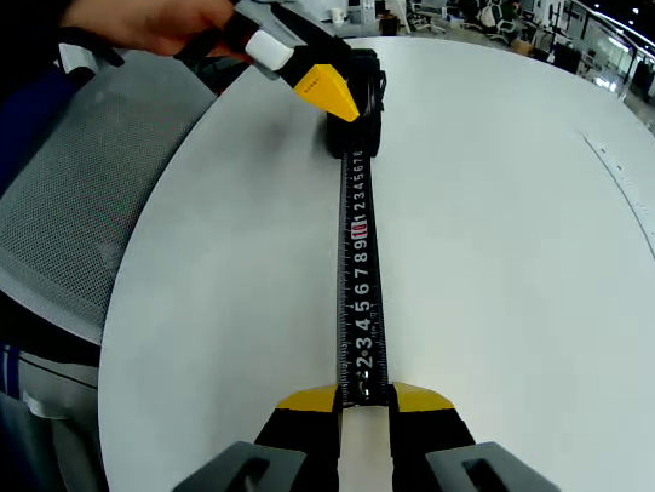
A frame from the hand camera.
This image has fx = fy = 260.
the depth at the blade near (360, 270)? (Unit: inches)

about 5.4 inches

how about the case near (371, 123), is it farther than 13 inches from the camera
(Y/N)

N

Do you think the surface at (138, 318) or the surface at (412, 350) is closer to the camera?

the surface at (412, 350)

